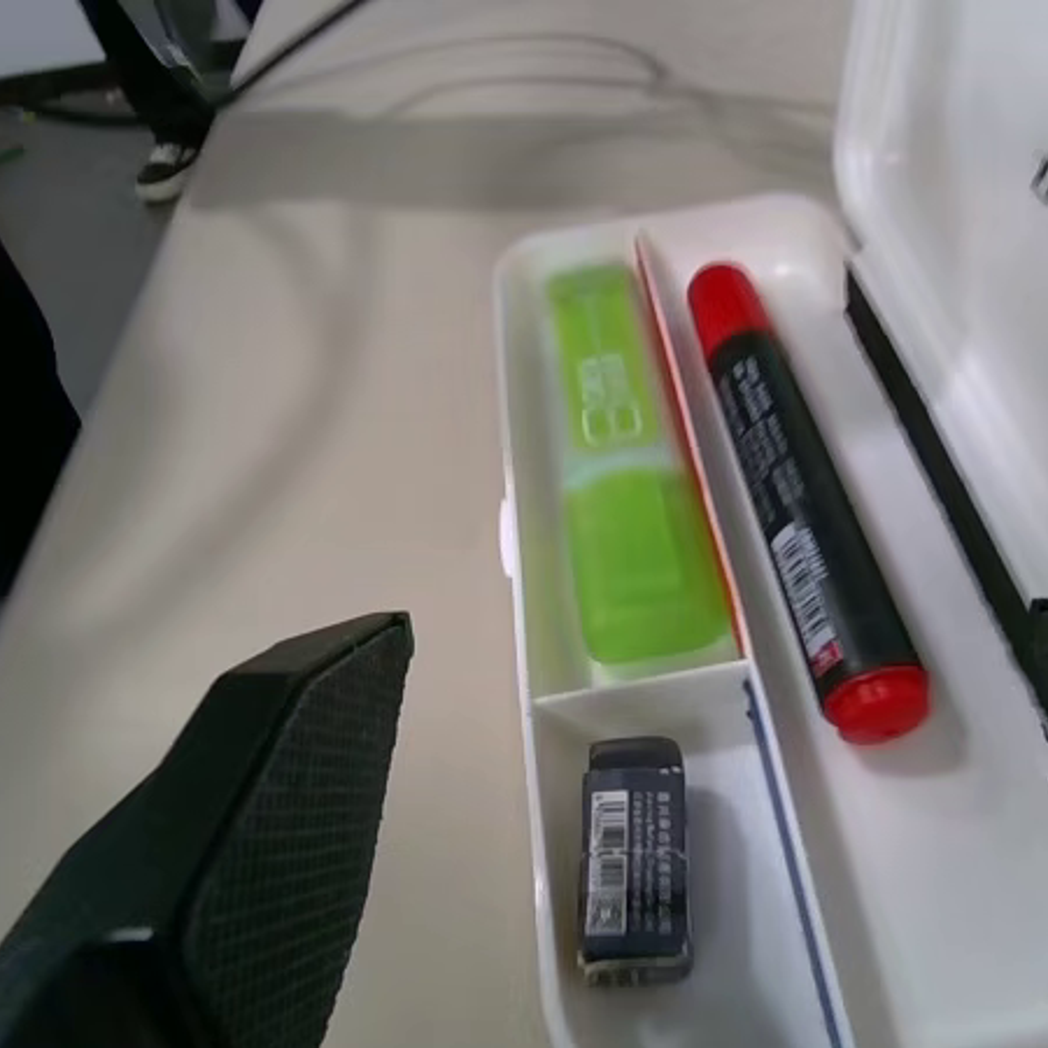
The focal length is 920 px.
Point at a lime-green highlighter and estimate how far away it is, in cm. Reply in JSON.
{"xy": [648, 588], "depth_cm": 15.0}
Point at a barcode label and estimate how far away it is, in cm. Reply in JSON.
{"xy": [792, 546], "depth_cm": 15.2}
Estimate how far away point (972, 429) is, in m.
0.16
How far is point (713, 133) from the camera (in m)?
0.27
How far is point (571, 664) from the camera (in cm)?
15.1
